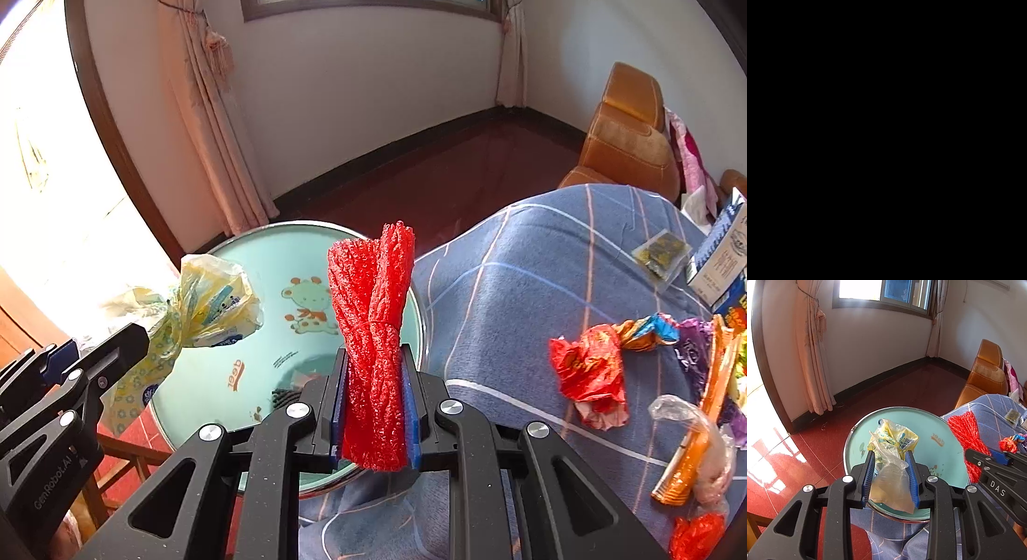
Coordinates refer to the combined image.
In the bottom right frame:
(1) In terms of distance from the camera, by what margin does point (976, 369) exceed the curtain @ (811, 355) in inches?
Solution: 10.6 inches, approximately.
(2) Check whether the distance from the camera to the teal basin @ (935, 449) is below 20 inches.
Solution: Yes.
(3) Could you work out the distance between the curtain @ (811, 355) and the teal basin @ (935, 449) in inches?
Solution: About 31.8 inches, straight-line.
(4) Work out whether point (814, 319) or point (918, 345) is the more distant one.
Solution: point (918, 345)
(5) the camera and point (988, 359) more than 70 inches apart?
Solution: No.
